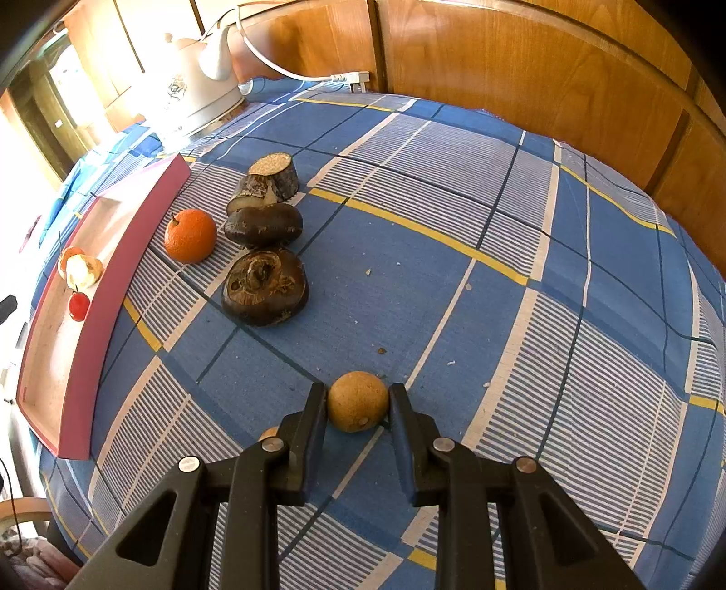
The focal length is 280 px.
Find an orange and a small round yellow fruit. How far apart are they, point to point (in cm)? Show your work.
Orange: at (190, 238), depth ≈ 15.2 cm
Small round yellow fruit: at (359, 396), depth ≈ 10.9 cm
Gap across the image ≈ 13.7 cm
Depth gap = 15.2 - 10.9 = 4.3 cm
Distance = sqrt(gap across the image^2 + depth gap^2) = sqrt(13.7^2 + 4.3^2) = 14.4 cm
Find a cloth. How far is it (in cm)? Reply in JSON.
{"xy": [540, 310], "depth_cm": 13.5}
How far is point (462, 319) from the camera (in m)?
0.139
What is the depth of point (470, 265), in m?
0.152
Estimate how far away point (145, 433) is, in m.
0.123
